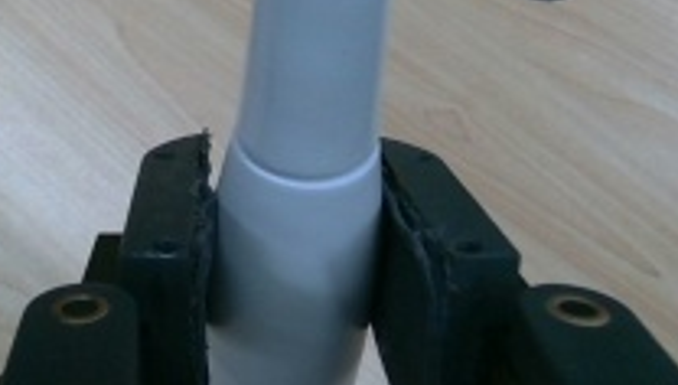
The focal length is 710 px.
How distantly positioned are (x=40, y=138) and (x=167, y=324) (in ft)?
0.665

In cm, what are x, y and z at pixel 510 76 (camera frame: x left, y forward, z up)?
(-7.1, 31.3, 5.0)

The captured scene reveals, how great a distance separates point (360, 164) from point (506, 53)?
0.246m

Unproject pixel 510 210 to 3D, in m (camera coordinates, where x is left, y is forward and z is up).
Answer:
(-0.066, 0.297, -0.007)

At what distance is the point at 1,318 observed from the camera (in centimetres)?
23.3

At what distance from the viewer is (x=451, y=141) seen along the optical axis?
11.71 inches

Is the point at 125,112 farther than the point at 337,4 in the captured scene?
Yes

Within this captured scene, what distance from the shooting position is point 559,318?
0.242 ft

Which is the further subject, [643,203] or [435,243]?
[643,203]

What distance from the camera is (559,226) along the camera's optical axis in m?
0.300

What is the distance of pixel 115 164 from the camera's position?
0.845 ft

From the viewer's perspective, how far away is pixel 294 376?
0.097 metres

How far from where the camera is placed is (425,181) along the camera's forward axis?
0.094 m

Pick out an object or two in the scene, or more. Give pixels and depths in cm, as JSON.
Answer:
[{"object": "white tube", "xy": [321, 4], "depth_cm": 7.5}]

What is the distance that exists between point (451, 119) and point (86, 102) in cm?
14.7

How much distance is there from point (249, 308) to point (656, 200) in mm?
264

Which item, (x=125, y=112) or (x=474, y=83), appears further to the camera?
(x=474, y=83)

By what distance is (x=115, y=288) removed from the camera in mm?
72
